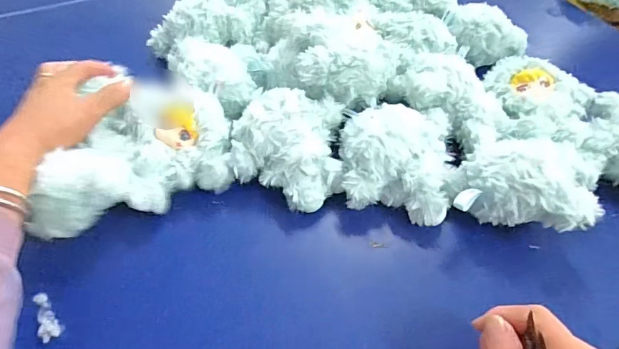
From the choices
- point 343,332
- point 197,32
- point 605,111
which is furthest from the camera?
point 197,32

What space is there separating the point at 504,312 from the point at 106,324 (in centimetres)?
31.3

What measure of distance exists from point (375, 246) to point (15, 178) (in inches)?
12.36

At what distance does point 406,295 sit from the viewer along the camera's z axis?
0.368 meters

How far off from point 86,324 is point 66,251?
0.072m

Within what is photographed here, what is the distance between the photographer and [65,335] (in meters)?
0.332

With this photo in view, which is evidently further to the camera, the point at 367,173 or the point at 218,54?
the point at 218,54

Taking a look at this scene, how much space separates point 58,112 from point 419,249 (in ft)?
1.171

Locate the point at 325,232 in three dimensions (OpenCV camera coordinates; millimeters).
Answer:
(15, 56, 404)

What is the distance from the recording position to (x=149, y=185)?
384 millimetres

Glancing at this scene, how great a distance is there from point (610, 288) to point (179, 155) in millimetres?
410

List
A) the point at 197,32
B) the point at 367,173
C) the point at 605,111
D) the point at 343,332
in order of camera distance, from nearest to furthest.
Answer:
1. the point at 343,332
2. the point at 367,173
3. the point at 605,111
4. the point at 197,32

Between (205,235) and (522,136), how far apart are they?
0.336 meters

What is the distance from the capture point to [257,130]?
401 millimetres

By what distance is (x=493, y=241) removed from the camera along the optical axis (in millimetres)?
395

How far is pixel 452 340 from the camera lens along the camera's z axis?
0.342m

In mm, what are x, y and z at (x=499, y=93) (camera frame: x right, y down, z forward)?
(214, -91, 475)

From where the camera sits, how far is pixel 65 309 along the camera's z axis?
34.4 centimetres

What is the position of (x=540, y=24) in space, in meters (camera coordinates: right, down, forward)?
(0.372, -0.242, 0.678)

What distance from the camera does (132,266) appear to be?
0.383m

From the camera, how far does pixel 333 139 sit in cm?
42.8

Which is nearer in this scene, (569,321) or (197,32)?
(569,321)

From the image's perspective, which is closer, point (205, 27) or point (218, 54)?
point (218, 54)
